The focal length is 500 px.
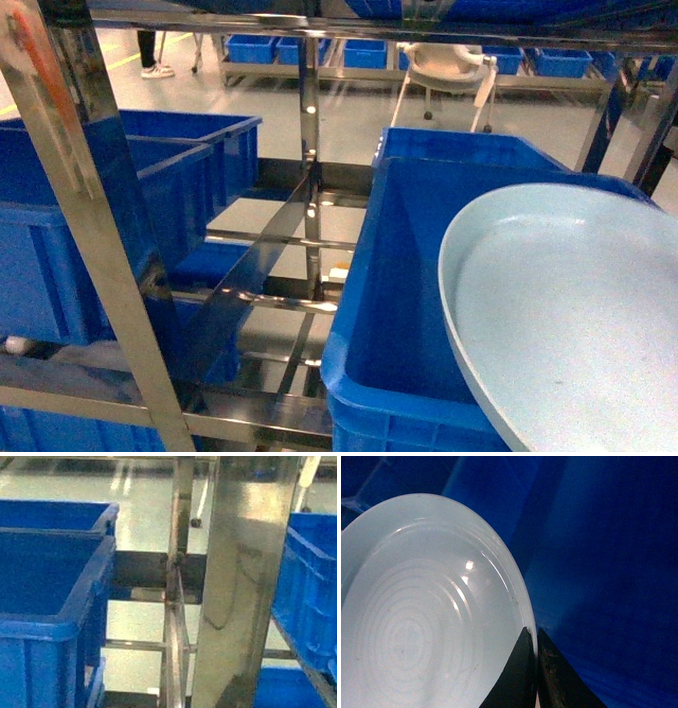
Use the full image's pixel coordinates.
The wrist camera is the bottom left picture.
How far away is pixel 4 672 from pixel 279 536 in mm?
253

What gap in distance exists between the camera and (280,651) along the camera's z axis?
2.943 ft

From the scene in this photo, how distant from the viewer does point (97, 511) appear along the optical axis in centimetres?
102.4

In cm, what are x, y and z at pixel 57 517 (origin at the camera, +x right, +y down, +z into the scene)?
(-23.0, -13.4, 103.0)

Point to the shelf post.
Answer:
[243,601]

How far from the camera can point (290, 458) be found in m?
0.238

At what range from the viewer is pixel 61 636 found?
14.89 inches

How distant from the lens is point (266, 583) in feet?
0.873

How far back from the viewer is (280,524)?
0.252 meters

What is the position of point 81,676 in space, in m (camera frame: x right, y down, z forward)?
(-0.091, 0.098, 0.513)

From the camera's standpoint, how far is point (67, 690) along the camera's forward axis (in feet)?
1.413

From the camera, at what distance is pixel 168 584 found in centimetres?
108.4

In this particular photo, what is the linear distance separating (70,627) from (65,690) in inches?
2.91

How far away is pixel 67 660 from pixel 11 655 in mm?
48
